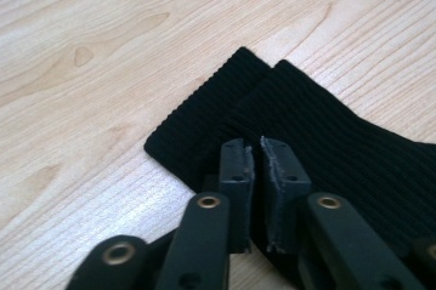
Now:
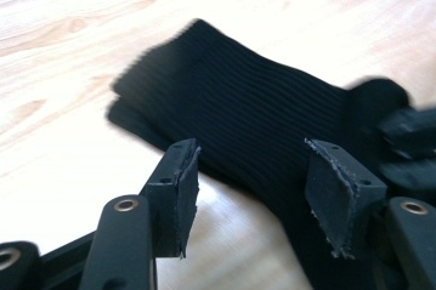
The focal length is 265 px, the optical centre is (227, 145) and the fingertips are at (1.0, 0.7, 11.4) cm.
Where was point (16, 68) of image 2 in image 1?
[20, 122]
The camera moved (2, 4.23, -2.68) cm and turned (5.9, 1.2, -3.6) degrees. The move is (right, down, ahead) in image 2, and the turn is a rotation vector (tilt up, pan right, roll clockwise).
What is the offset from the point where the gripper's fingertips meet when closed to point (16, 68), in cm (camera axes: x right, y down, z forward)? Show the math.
Same point in image 1: (20, 122)
Lens distortion: small
With the camera's turn undone = (20, 122) rotated by (-5.9, -1.2, 3.6) degrees = (13, 136)
Parallax in y = 136 − 68 = 68 px
Pixels from centre = 136 − 145 = -9 px
Depth = (focal length × move down − pixels from centre × move ahead) ÷ parallax = (265 × 4.23 − (-9) × (-2.68)) ÷ 68 = (1120.95 − 24.12) ÷ 68 = 1096.83 ÷ 68 = 16.1 cm
Right of the camera ≈ -13.0 cm
Down from the camera ≈ -4.8 cm
From the fingertips = (right, down, depth) − fingertips = (-13.0, -4.8, 16.1) − (1.0, 0.7, 11.4) = (-14.0, -5.5, 4.7) cm
Between the fingers? no
